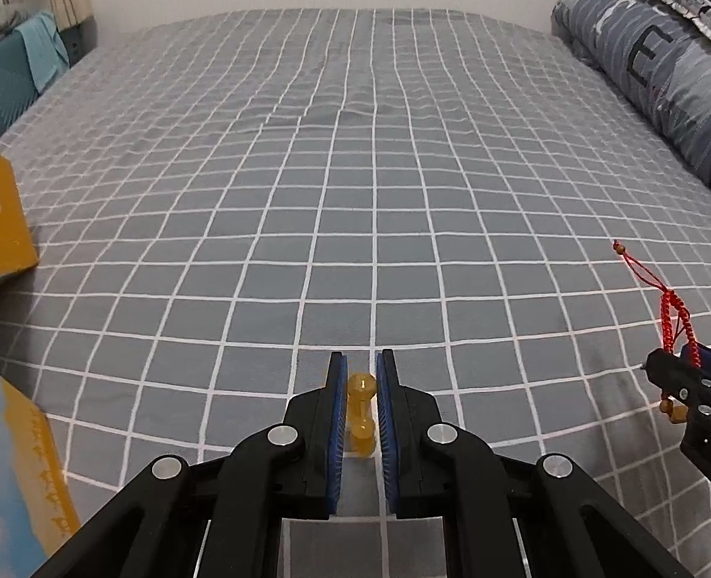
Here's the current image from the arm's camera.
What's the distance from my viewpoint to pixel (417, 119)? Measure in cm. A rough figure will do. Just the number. 48
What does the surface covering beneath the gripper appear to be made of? Woven fabric
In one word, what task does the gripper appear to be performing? Grasping
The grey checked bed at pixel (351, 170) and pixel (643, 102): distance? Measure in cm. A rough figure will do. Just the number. 72
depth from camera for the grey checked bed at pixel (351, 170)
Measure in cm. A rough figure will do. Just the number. 38
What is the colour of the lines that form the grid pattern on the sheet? The lines of the grid pattern are white.
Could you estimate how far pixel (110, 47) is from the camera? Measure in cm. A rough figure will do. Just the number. 72
